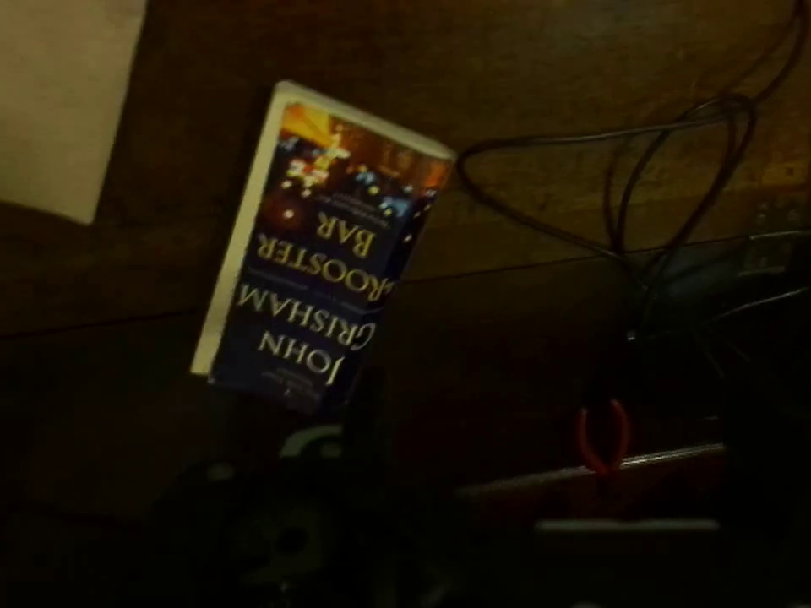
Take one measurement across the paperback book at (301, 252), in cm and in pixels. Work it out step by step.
Real size ≈ 9.9 cm
Endpoints: (234, 225), (393, 289)
Size in the image = √((393 - 234)² + (289 - 225)²) = 171 px
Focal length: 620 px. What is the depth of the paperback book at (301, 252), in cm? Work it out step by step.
Distance = focal length · real size / size in the image = 620 · 9.9 / 171 = 35.9 cm
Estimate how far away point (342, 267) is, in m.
0.367
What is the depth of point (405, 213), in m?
0.351
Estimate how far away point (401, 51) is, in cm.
34.4
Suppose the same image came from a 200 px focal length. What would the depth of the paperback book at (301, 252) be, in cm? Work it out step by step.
Distance = focal length · real size / size in the image = 200 · 9.9 / 171 = 11.6 cm
